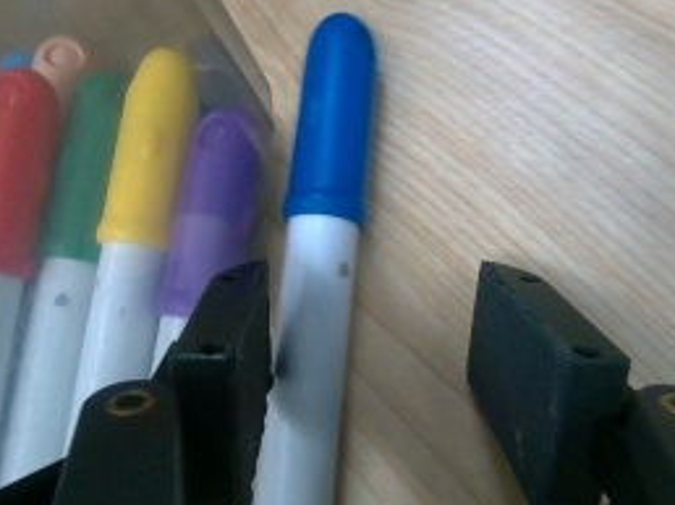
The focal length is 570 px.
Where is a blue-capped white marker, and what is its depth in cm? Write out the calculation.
Position in the image: (294, 493)
Edge pixels: (279, 304), (350, 311)
Apparent size = √((350 - 279)² + (311 - 304)²) = 71 px
Actual size ≈ 1.4 cm
Depth = focal length × actual size / apparent size = 570 × 1.4 / 71 = 11.2 cm
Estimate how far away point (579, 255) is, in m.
0.109
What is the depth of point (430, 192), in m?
0.121
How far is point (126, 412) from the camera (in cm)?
6.6
